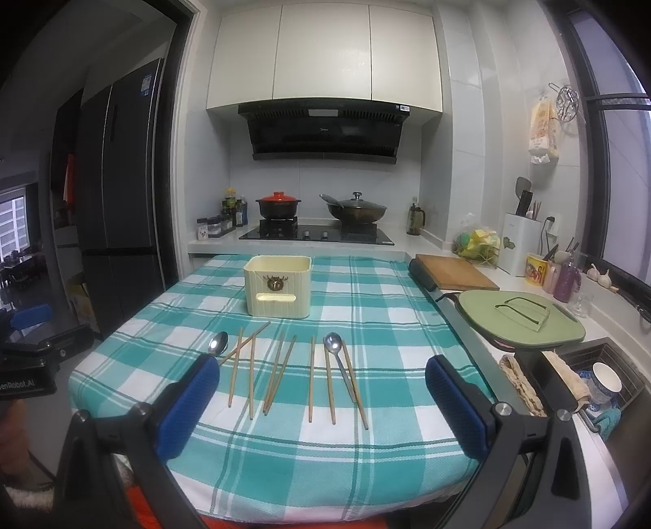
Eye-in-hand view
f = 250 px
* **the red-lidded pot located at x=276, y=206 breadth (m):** 0.204
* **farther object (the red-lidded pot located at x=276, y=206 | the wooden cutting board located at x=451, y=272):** red-lidded pot
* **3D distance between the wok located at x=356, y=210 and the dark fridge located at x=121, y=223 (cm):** 127.6
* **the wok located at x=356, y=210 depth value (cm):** 117.7
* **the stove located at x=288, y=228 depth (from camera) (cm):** 130.9
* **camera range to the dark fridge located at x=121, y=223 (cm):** 101.6
